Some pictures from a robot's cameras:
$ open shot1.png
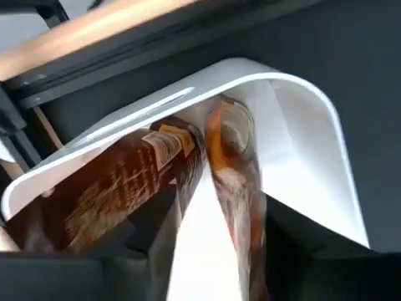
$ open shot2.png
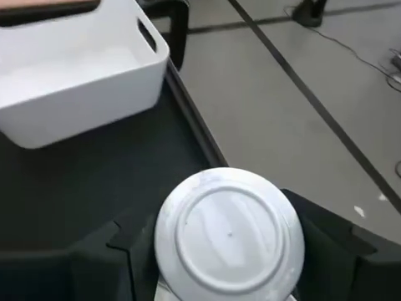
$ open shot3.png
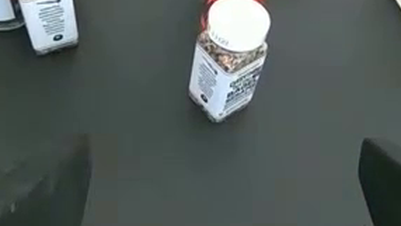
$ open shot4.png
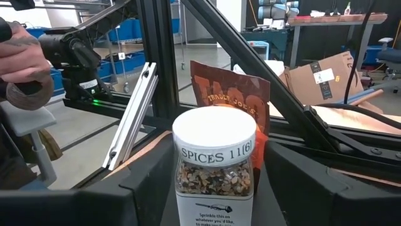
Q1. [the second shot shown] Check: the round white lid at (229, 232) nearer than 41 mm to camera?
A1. No.

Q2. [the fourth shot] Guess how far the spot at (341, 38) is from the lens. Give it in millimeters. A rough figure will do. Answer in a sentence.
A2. The spot at (341, 38) sits about 2620 mm away.

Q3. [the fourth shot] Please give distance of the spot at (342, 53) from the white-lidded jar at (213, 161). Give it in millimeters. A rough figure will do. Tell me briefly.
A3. About 2281 mm apart.

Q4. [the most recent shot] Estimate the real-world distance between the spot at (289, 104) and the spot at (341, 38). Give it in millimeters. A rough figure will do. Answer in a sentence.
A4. I get 3116 mm.

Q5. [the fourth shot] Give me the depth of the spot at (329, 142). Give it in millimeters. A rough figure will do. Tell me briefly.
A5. 222 mm, roughly.

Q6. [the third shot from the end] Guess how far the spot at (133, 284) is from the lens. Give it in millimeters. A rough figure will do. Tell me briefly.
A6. 62 mm or so.

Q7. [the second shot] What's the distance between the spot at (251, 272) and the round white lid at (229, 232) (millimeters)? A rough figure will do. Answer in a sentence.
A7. The distance is about 12 mm.

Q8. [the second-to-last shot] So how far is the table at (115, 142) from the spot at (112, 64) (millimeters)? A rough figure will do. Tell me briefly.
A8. approx 83 mm

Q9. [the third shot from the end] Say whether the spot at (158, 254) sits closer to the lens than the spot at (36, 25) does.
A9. Yes.

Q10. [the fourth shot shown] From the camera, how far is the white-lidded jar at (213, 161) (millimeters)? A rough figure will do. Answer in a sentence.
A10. The depth is 93 mm.

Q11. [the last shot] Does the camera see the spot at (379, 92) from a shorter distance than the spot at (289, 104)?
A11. No.

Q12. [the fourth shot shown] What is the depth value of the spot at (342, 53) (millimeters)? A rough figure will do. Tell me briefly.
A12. About 1866 mm from the camera.

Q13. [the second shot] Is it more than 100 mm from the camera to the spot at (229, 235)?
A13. No.

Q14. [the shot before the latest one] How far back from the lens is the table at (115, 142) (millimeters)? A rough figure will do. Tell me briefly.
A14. About 383 mm.

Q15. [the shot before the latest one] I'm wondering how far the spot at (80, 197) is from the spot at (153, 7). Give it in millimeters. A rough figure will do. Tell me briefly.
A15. About 392 mm.

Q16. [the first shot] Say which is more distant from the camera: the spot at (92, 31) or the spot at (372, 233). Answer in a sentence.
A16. The spot at (372, 233) is further.

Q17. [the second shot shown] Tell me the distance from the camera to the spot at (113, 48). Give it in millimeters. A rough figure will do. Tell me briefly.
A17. 367 mm from the camera.

